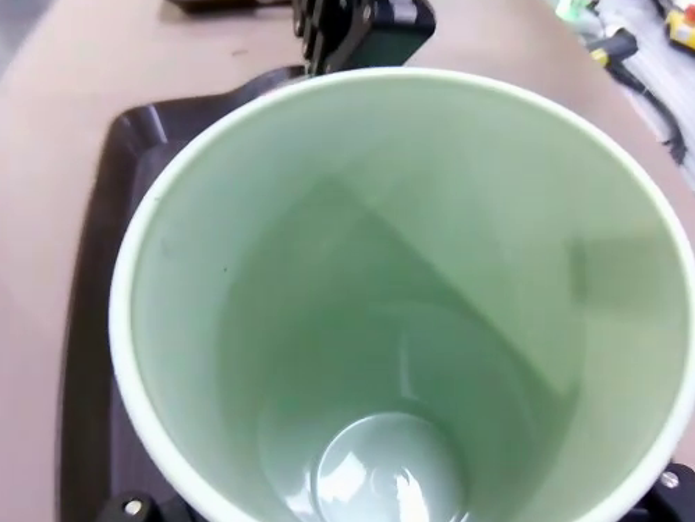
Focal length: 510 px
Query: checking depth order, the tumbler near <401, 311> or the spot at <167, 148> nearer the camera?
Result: The tumbler near <401, 311>
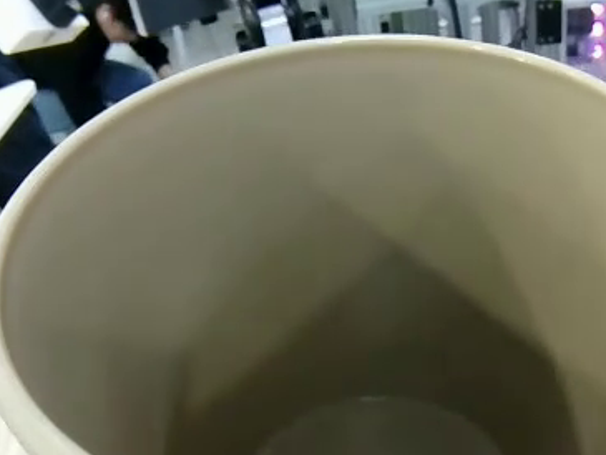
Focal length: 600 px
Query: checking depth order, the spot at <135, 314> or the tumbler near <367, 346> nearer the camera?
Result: The spot at <135, 314>
